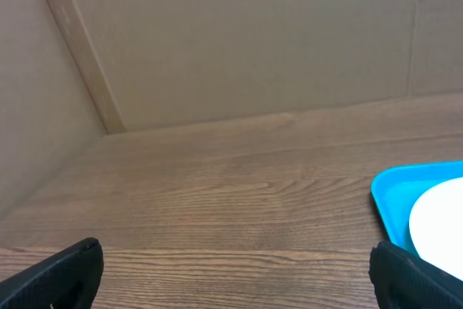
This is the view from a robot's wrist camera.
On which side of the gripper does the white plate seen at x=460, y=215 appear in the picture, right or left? Right.
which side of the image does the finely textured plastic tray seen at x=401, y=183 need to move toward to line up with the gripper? Left.
